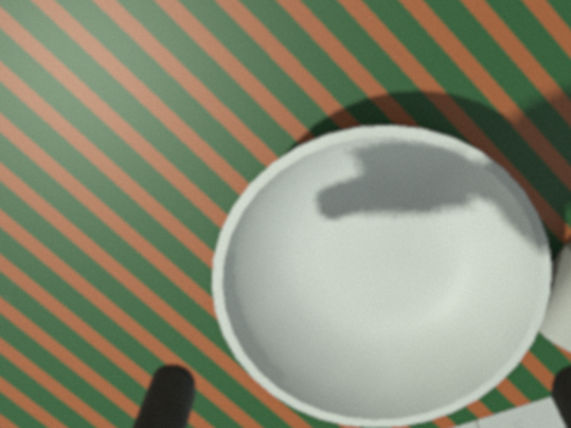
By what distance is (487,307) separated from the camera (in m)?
0.227

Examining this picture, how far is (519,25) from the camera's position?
203 millimetres

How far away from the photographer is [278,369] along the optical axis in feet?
0.753

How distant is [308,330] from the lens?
23.8cm

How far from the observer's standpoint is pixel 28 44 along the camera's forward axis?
0.214m

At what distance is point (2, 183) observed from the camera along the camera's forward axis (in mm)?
232

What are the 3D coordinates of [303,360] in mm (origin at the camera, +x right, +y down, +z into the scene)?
(6, 48, 235)

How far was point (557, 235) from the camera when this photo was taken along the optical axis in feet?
0.749

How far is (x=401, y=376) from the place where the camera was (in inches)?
9.30

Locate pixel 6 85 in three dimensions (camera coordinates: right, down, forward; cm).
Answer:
(-8.5, -4.0, 22.0)
